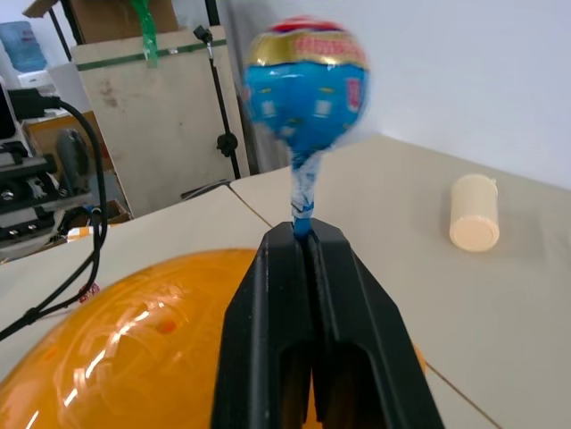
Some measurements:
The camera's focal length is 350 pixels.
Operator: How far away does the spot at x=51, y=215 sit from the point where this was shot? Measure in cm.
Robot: The camera is 23.0 centimetres from the spot at x=51, y=215.
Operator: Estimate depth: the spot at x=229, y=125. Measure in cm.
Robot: It's roughly 108.9 centimetres from the lens.
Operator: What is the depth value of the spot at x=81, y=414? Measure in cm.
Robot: About 13.1 centimetres.
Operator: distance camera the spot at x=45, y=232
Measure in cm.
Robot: Looks like 23.2 centimetres.
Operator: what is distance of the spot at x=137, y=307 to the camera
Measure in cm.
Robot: 16.4 centimetres or so.
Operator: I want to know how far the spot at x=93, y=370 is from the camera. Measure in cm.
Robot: That's 14.3 centimetres.
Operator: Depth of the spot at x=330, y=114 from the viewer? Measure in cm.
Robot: Roughly 8.3 centimetres.
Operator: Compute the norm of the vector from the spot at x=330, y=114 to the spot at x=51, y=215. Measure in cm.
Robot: Roughly 22.1 centimetres.
